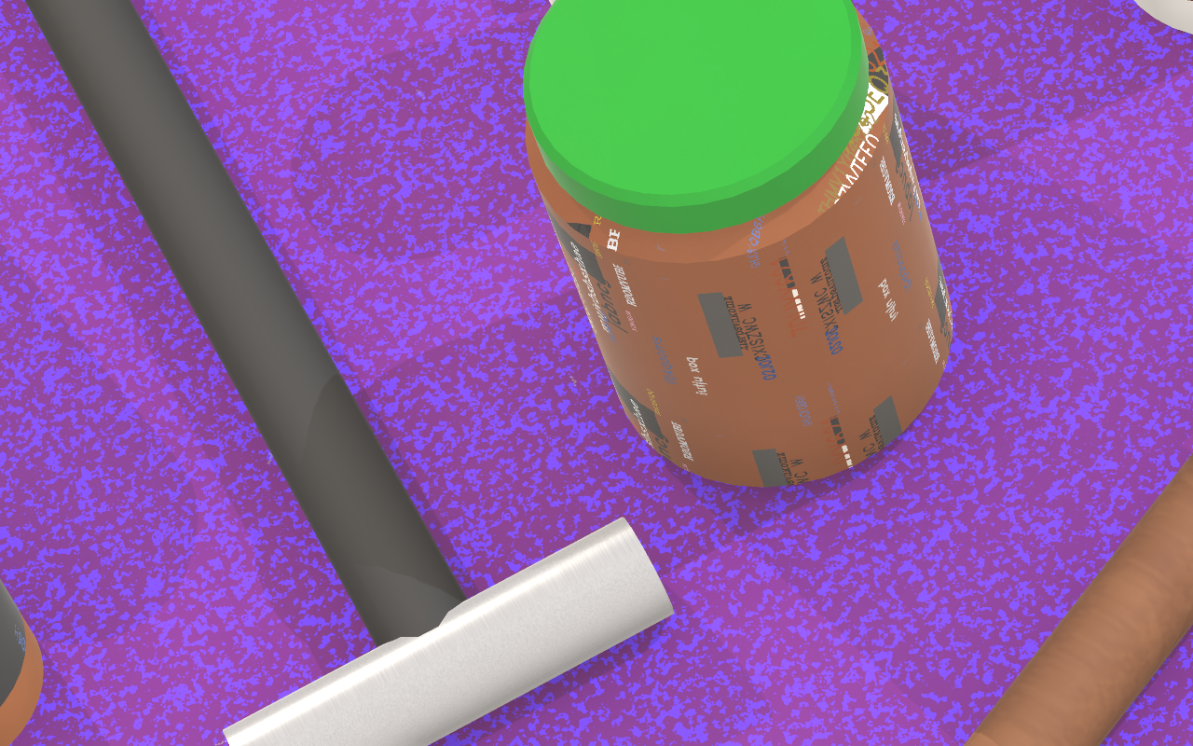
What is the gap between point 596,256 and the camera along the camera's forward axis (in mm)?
1168

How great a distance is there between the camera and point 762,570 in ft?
4.04

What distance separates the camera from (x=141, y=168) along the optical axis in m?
1.31

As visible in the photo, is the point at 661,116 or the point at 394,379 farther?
the point at 394,379

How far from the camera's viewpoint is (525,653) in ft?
3.96

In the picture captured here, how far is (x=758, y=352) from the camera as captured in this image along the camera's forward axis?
3.887 feet

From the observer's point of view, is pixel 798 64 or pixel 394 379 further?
pixel 394 379

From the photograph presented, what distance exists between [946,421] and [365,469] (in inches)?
5.68

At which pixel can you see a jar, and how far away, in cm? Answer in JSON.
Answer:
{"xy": [740, 227], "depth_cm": 115.0}

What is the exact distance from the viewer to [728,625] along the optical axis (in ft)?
4.01

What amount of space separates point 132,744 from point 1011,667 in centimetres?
21.9

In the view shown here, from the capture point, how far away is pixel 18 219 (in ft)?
4.39

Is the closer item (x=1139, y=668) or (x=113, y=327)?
(x=1139, y=668)

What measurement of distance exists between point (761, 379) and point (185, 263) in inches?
6.94

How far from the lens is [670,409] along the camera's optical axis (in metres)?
1.22

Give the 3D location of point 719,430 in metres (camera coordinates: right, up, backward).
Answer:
(0.030, -0.014, -1.216)

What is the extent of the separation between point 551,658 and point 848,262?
0.405ft

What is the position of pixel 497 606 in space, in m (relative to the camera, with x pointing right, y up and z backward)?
(-0.024, -0.056, -1.209)
